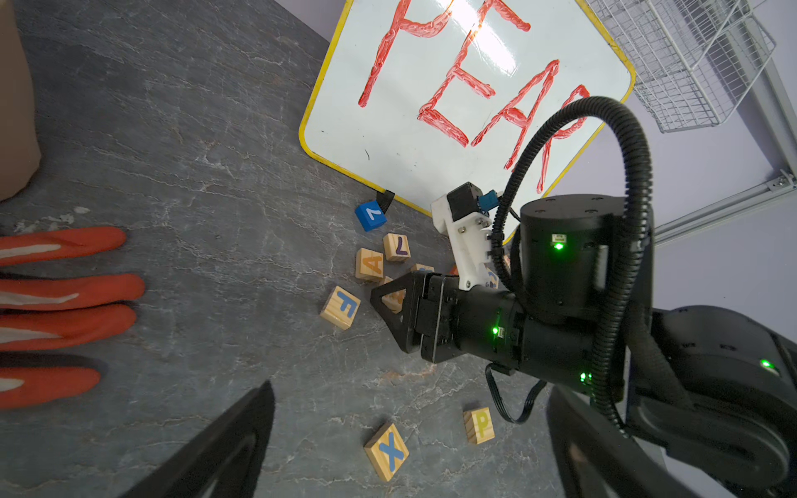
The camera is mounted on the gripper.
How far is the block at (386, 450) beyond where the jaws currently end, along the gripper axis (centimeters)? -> 8.5 cm.
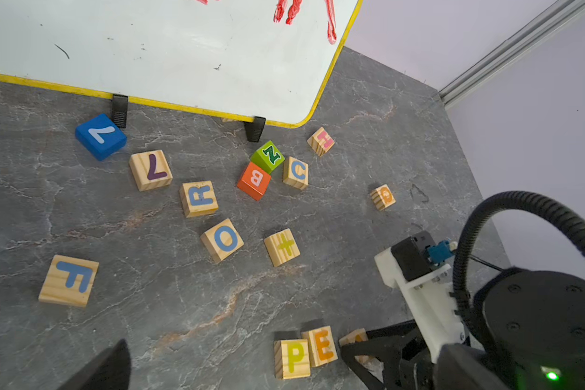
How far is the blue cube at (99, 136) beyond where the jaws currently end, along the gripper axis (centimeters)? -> 21.1 cm.
